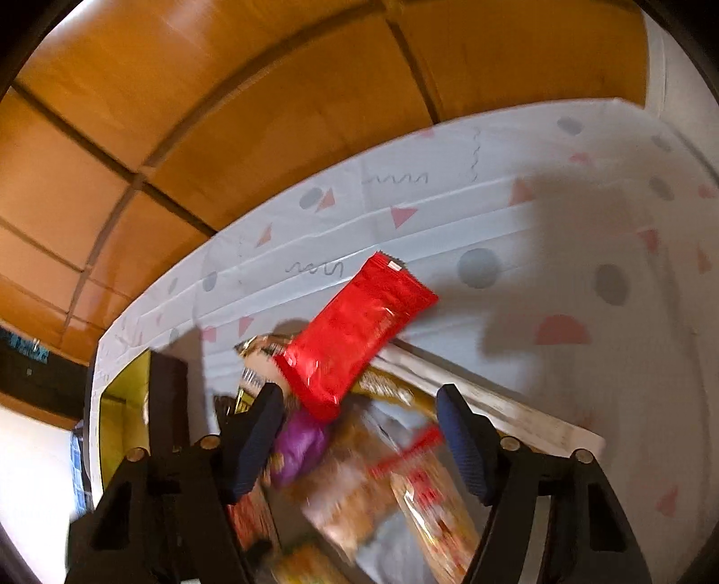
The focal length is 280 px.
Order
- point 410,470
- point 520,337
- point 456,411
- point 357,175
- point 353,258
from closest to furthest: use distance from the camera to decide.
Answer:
1. point 456,411
2. point 410,470
3. point 520,337
4. point 353,258
5. point 357,175

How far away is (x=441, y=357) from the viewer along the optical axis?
0.170m

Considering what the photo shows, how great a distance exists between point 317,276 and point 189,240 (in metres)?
0.319

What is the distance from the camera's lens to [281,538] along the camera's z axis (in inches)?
6.44

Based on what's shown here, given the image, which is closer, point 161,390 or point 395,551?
point 395,551

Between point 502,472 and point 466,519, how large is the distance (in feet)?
0.272

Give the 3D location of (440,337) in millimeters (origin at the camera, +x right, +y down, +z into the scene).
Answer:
(54, 15, 175)

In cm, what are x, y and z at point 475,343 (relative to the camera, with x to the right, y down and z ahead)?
(7.4, 1.9, 16.3)

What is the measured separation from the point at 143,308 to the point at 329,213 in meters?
0.441

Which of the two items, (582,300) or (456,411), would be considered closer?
(456,411)

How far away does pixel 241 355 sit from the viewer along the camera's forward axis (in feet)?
0.687

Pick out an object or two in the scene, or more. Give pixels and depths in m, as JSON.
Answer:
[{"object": "brown wood wall", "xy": [269, 112], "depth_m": 0.240}, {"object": "gold box", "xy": [130, 404], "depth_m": 0.342}, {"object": "blurry cracker pack", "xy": [350, 499], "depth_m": 0.140}, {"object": "white cloth", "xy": [494, 216], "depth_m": 0.186}, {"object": "purple pack", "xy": [301, 445], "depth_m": 0.147}, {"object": "red pack", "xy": [359, 333], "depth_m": 0.175}]

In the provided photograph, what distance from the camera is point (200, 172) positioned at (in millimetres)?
294

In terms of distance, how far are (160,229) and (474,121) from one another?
49.0cm

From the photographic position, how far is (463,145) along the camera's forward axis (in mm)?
224

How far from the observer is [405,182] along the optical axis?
0.778 feet

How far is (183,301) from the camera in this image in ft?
1.137

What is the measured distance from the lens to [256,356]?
20.3 centimetres
